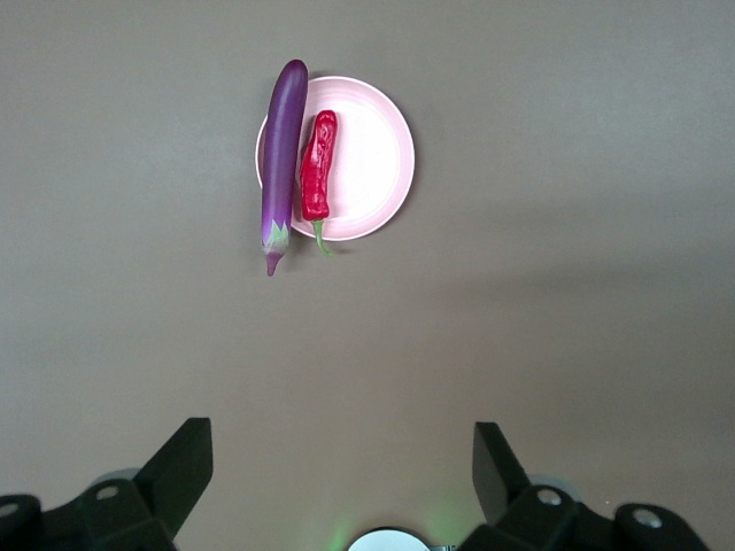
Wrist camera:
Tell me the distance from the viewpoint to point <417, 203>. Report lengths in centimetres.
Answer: Somewhere near 58.3 centimetres.
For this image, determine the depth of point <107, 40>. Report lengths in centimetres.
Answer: The camera is 55.1 centimetres from point <107, 40>.
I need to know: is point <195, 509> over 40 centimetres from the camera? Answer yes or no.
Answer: Yes.
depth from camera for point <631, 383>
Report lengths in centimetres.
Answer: 62.7 centimetres.
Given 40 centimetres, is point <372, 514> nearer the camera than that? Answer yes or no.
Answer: No.
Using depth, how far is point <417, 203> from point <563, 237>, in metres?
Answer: Around 0.198 metres, point to point.
